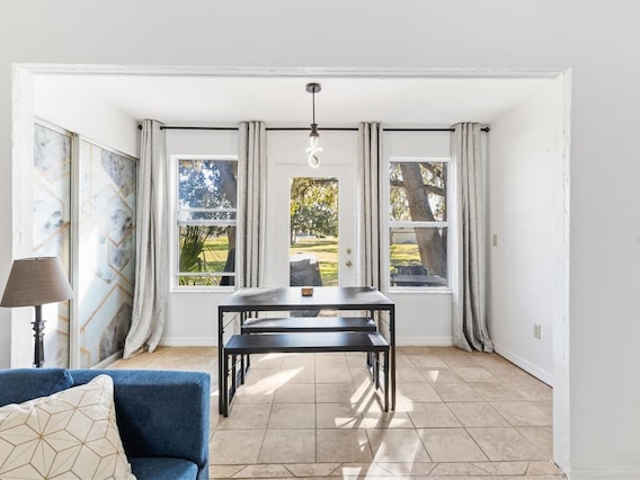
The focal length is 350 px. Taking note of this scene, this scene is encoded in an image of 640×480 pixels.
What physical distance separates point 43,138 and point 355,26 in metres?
2.33

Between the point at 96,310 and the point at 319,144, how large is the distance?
279cm

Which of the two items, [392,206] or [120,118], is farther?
[392,206]

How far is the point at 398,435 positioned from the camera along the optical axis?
7.24ft

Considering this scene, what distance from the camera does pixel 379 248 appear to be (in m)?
3.90

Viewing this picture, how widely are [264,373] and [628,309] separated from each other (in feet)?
8.74

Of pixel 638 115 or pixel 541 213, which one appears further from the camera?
pixel 541 213

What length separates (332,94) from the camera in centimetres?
311

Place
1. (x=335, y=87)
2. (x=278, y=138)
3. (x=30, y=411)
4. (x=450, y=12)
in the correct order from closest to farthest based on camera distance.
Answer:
(x=30, y=411)
(x=450, y=12)
(x=335, y=87)
(x=278, y=138)

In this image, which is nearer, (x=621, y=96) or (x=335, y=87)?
(x=621, y=96)

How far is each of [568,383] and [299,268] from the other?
274 centimetres

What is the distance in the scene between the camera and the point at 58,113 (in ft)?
8.62

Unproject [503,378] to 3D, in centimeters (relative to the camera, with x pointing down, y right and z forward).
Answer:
(121, 161, 314)

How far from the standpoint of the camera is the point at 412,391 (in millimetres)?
2840

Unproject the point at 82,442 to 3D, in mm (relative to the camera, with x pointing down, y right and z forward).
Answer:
(619, -727, 1076)

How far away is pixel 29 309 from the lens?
1.86 m

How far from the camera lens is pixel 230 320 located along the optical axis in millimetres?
3841

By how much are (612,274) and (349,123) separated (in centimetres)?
278

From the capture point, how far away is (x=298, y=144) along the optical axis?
13.0 ft

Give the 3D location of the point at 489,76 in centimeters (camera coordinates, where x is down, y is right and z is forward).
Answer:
(-86, 88, 186)

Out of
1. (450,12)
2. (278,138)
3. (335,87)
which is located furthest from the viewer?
(278,138)

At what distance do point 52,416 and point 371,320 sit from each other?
2.50 meters

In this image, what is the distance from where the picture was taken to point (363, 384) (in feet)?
9.78
